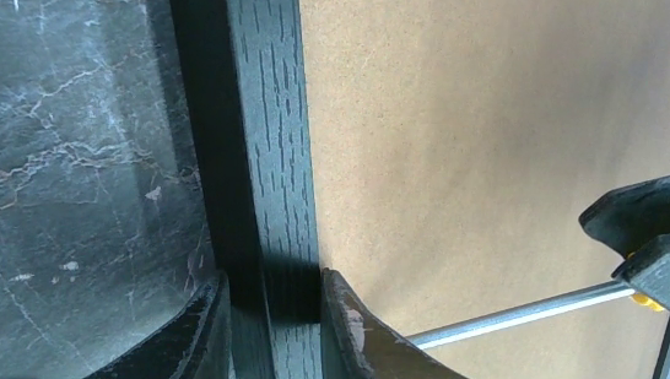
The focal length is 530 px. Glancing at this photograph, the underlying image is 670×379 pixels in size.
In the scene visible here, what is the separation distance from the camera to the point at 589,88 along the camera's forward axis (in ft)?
0.743

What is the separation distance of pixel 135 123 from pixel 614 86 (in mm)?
207

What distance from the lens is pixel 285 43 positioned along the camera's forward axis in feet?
0.388

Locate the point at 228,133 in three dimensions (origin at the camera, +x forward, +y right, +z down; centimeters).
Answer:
(12.2, -2.5, -1.3)

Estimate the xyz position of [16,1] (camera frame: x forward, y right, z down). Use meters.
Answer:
(0.100, -0.062, -0.037)

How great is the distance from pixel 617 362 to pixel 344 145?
351mm

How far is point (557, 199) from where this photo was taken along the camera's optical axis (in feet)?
0.771

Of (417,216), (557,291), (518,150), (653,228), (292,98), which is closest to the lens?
(292,98)

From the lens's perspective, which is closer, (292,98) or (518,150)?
(292,98)

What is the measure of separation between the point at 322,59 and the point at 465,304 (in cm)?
12.3

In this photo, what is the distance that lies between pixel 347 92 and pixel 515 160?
0.090 meters

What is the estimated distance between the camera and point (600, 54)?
0.226 m

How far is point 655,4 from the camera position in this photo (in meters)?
0.251

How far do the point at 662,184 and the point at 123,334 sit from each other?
0.486ft

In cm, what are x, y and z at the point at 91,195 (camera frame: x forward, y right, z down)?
(11.9, -5.7, 0.1)

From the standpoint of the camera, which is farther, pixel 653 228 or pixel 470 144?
pixel 470 144

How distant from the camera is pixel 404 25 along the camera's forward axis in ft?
0.474

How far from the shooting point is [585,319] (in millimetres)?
327

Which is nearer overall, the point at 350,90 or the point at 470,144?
the point at 350,90

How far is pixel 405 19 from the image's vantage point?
0.474 feet

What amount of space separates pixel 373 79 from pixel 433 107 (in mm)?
27

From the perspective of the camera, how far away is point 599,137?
246 mm

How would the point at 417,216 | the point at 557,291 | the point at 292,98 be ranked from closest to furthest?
the point at 292,98 → the point at 417,216 → the point at 557,291
